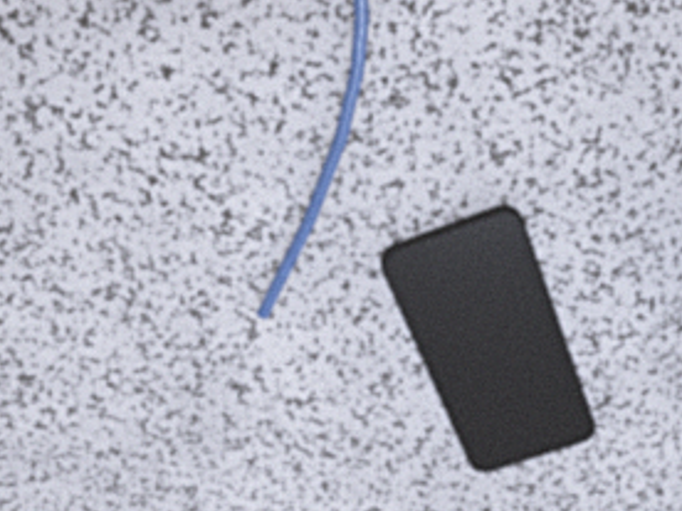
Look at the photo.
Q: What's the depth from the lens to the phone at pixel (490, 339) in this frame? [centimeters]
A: 46 centimeters
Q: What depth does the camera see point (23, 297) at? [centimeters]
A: 46 centimeters
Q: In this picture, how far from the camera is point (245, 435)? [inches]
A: 20 inches
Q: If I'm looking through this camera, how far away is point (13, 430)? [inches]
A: 20 inches
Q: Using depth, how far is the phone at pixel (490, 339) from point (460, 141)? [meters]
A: 0.10 meters
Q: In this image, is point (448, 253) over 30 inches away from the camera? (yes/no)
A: no
